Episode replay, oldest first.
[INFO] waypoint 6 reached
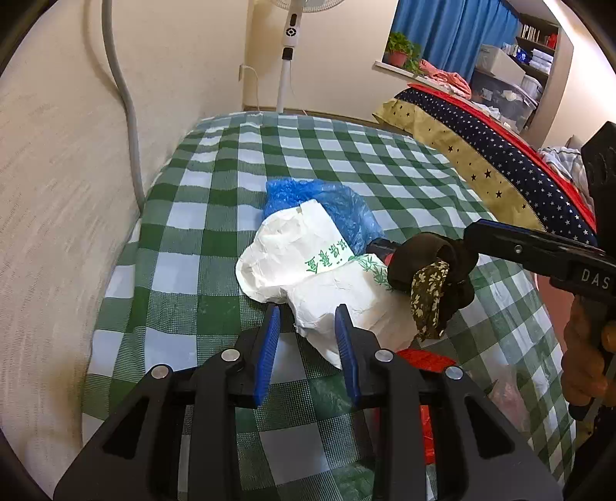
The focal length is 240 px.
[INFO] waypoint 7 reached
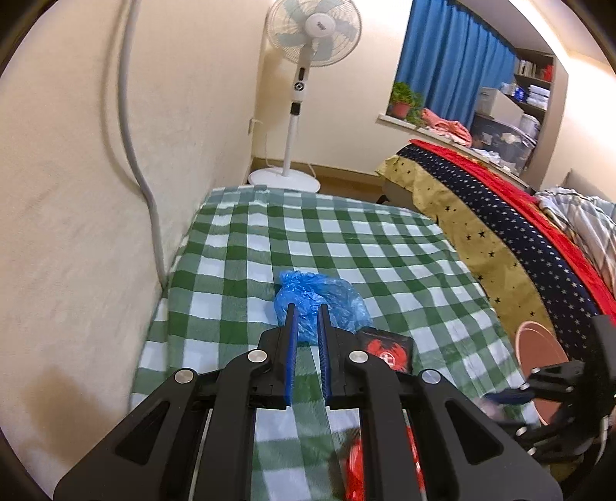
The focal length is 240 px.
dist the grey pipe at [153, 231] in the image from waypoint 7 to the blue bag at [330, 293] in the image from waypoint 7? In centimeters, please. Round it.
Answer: 20 cm
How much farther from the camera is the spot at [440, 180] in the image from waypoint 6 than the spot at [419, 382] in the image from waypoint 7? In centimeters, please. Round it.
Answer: 26 cm
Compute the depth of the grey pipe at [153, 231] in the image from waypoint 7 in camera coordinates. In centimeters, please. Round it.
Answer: 20 cm
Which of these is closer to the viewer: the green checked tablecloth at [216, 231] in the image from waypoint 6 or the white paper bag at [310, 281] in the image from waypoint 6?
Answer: The white paper bag
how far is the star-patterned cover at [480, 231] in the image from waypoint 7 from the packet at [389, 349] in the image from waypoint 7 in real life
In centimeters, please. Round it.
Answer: 54 cm
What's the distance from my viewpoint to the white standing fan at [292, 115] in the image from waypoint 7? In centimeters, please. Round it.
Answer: 104 cm
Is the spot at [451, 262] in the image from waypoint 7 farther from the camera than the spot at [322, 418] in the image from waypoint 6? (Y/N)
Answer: Y
